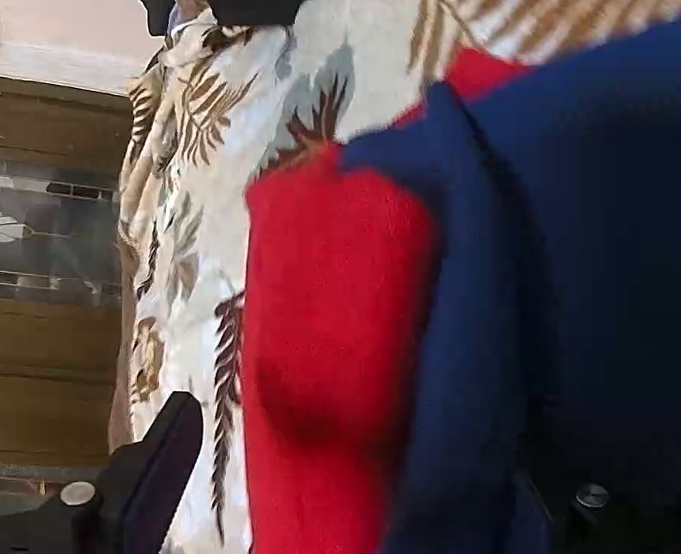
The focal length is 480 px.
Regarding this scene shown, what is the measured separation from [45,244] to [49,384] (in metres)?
0.357

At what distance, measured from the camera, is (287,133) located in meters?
0.315

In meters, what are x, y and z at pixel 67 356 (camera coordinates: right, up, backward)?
(-0.685, -0.201, -1.041)

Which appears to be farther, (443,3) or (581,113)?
(443,3)

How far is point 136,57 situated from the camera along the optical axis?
1.115 metres

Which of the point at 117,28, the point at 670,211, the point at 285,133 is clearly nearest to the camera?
the point at 670,211

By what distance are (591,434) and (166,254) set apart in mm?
580

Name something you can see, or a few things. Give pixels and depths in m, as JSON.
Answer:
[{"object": "garment", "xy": [666, 268], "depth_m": 0.098}]

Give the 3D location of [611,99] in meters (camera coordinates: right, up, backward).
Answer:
(0.076, 0.049, -0.110)

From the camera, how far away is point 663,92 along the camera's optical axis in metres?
0.099

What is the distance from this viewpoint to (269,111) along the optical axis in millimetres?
368

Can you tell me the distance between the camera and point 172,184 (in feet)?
1.818

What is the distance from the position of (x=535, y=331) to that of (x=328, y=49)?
23.7 centimetres

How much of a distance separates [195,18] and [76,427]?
1.011 metres

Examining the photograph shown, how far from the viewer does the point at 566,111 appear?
0.120 m

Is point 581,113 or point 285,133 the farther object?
point 285,133

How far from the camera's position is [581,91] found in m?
0.117

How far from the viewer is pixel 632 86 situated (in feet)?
0.347
